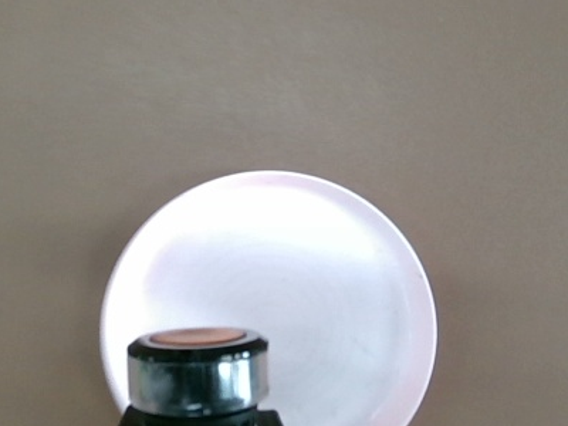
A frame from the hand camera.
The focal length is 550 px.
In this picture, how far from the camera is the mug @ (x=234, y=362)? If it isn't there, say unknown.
unknown
